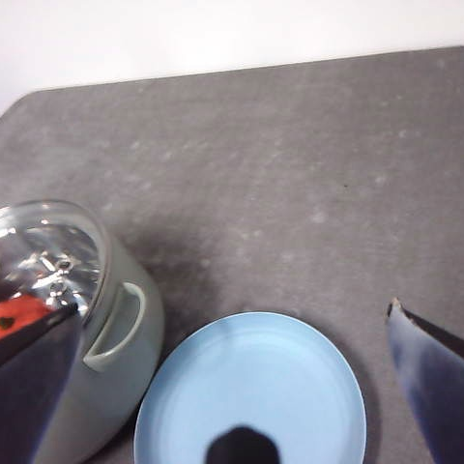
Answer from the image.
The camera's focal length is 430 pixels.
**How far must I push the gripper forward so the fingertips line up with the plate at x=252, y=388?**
21.0 cm

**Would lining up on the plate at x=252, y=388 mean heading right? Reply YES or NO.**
YES

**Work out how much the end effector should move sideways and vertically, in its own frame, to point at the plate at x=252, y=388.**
1.6 cm to the right, then 21.1 cm down

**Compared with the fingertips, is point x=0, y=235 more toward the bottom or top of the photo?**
top

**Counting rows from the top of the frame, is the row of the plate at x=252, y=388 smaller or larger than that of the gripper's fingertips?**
larger

